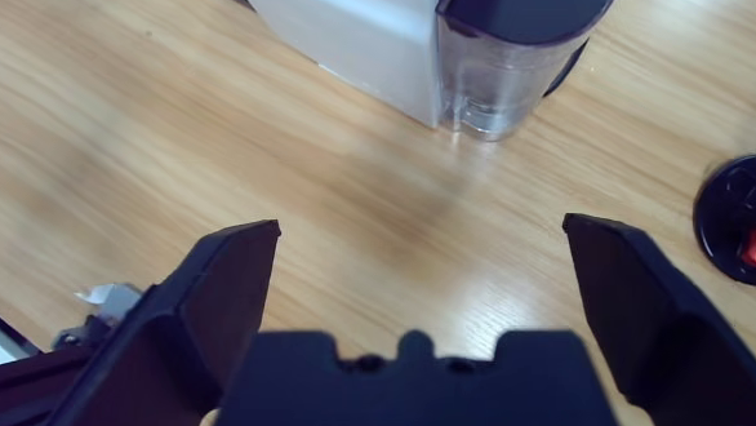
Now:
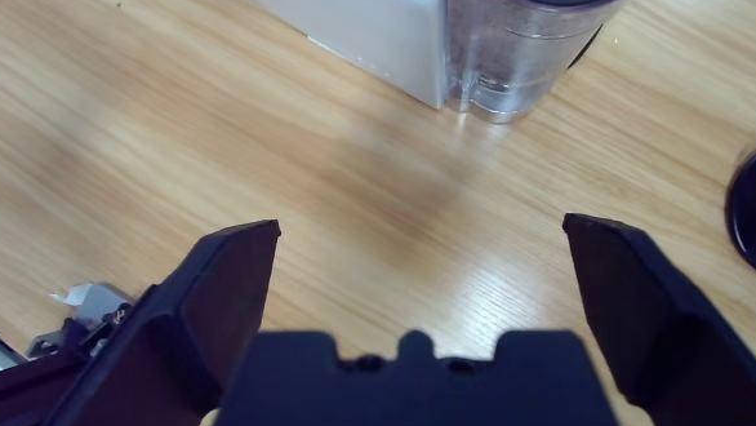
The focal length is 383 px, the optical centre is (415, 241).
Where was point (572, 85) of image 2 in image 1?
[552, 108]
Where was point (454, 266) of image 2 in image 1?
[448, 269]
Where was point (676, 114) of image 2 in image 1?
[647, 134]
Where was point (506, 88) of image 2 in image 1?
[492, 110]
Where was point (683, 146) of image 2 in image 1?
[653, 162]
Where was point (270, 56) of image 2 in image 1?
[285, 80]
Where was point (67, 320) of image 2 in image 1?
[90, 317]
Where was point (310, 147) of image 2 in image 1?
[319, 161]
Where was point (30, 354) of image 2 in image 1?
[53, 346]
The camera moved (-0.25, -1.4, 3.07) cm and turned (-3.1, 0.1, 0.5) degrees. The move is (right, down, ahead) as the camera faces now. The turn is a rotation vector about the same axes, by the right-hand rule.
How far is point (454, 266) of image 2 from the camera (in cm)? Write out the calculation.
In image 1: (448, 269)
Lens distortion: small
Without the rotation = (448, 269) rotated by (3.1, -0.1, -0.5) degrees = (447, 248)
Shift in y = 248 - 266 = -18 px
Pixels from centre = 248 - 241 = 7 px
Depth = (focal length * move down - pixels from centre * move ahead) / shift = (383 * (-1.4) - 7 * 3.07) / (-18) = (-536.2 - 21.49) / (-18) = -557.69 / (-18) = 31.0 cm
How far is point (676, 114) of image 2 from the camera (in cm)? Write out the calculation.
In image 1: (647, 134)
Lens distortion: small
Without the rotation = (647, 134) rotated by (3.1, -0.1, -0.5) degrees = (649, 109)
Shift in x = 649 - 676 = -27 px
Pixels from centre = 649 - 415 = 234 px
Depth = (focal length * move right - pixels from centre * move ahead) / shift = (383 * (-0.25) - 234 * 3.07) / (-27) = (-95.75 - 718.38) / (-27) = -814.13 / (-27) = 30.2 cm
